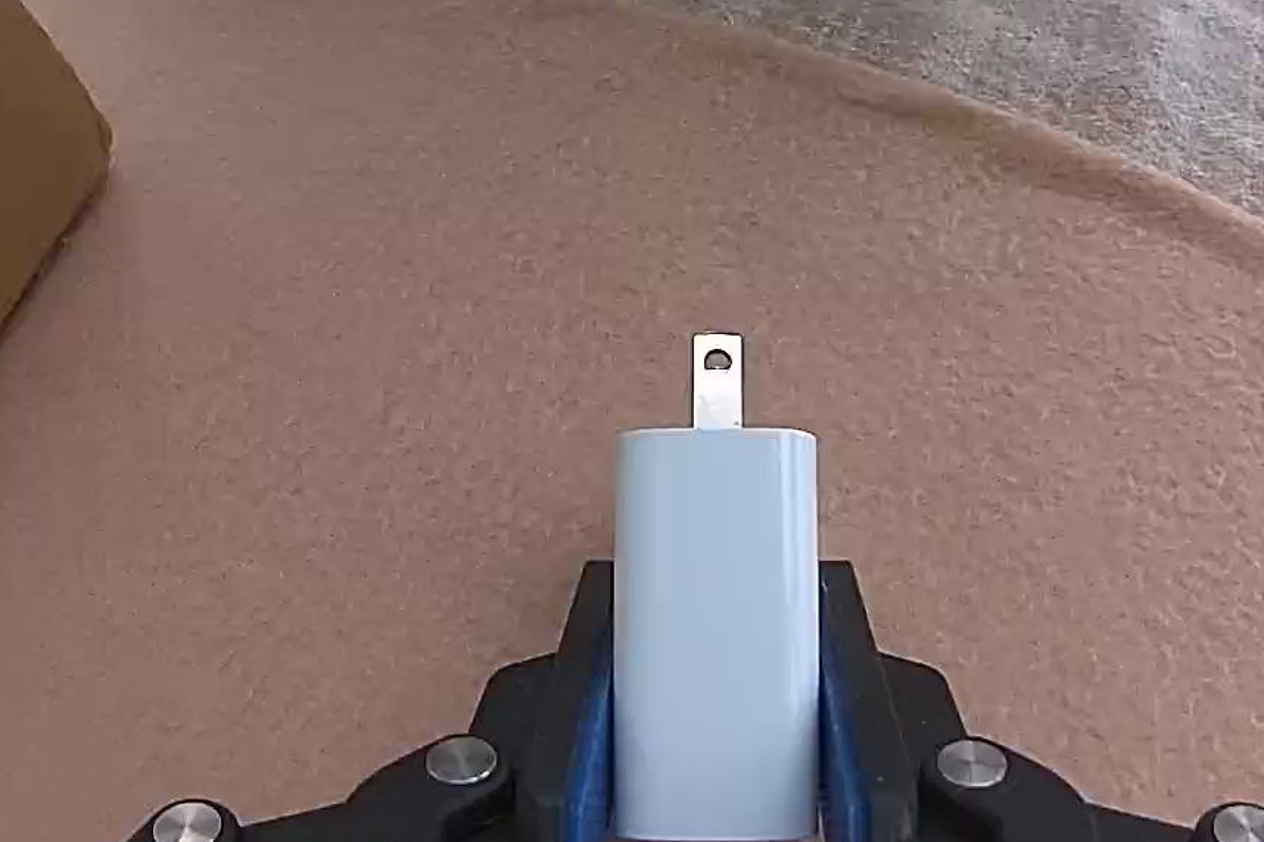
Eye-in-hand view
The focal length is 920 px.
**width of the white charger, in mm?**
23 mm

**Depth of the white charger from the viewer, in mm?**
100 mm

